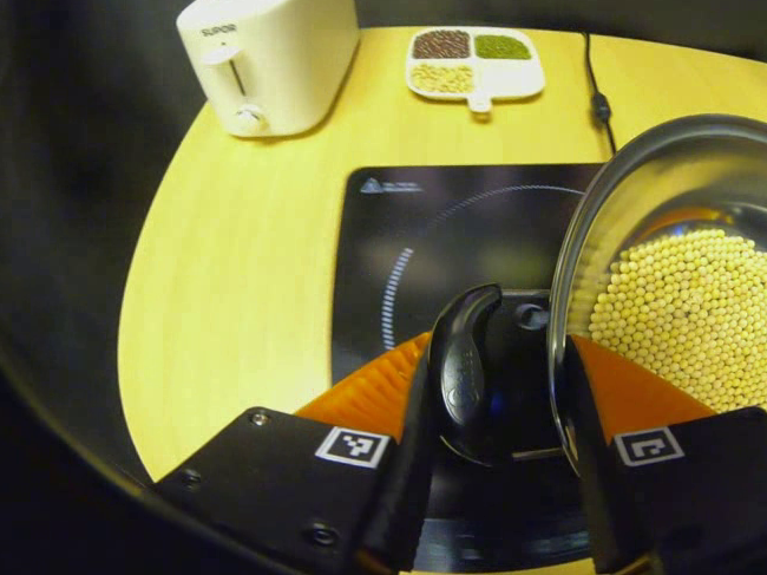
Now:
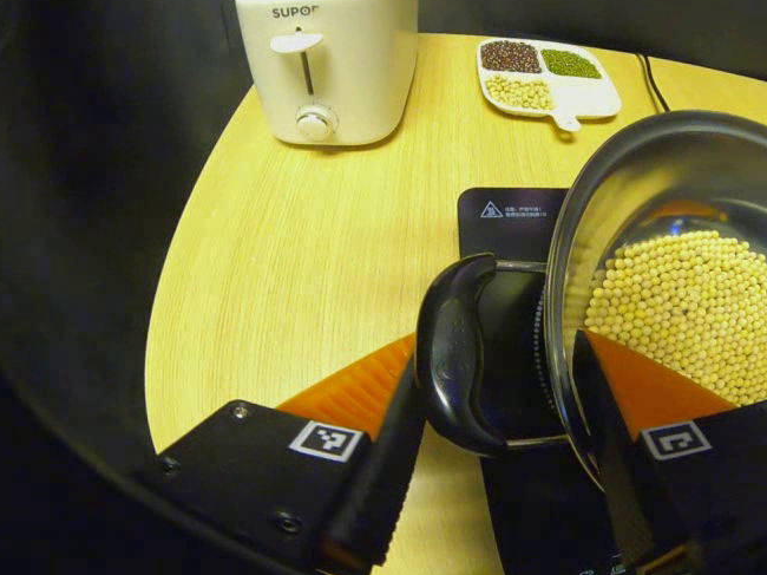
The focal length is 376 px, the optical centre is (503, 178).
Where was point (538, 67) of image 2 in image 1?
[467, 53]
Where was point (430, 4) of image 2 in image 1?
[371, 0]
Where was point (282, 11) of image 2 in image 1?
[208, 30]
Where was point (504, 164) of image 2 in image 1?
[417, 145]
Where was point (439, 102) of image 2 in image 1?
[369, 91]
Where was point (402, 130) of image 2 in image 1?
[331, 119]
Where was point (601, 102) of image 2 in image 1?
[525, 82]
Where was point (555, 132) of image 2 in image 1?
[470, 114]
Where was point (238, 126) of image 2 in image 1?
[203, 122]
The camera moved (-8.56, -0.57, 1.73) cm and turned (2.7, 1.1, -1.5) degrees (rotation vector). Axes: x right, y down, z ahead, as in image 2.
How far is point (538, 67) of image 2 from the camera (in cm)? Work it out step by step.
Match in image 1: (467, 53)
Lens distortion: too large to triangulate
Estimated depth ≈ 40.3 cm
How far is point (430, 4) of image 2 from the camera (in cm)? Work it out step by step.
Match in image 1: (371, 0)
Lens distortion: too large to triangulate
Estimated depth ≈ 42.6 cm
